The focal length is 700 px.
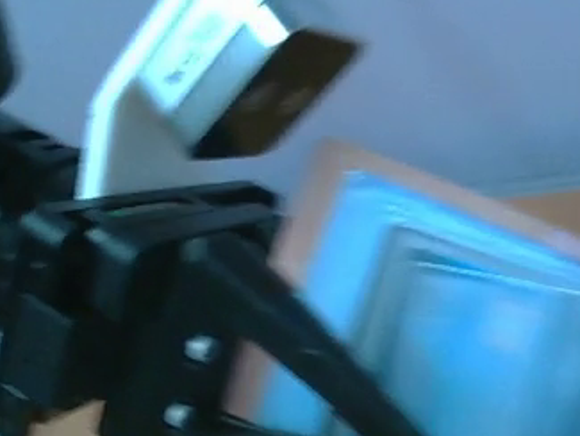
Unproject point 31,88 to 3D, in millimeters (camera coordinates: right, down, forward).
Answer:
(-222, -110, 612)

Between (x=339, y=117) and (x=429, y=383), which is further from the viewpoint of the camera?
(x=339, y=117)

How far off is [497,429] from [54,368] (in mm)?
106

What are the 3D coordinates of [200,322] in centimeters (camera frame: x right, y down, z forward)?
(-2.2, 2.6, 16.9)

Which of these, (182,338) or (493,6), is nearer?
(182,338)

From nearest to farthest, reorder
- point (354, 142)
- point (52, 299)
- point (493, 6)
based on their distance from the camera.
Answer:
point (52, 299), point (493, 6), point (354, 142)

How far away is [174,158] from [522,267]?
0.315 ft

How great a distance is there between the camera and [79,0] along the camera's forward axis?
0.572 m

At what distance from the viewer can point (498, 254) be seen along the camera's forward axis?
0.161 m

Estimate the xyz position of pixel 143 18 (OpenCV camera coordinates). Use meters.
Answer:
(-0.120, -0.162, 0.593)

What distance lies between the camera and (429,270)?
0.548ft

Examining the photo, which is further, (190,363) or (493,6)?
(493,6)

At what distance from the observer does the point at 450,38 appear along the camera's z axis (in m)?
0.662

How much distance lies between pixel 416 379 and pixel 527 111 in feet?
2.065

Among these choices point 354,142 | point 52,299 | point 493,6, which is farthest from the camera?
point 354,142

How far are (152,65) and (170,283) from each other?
0.171 ft

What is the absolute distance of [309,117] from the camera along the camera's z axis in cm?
68.9

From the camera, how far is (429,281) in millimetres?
167

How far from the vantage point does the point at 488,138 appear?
2.470 ft

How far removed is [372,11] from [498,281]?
1.661ft

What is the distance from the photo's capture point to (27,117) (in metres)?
0.629

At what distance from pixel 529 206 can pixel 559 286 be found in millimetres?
572

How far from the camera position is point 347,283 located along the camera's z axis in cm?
17.4
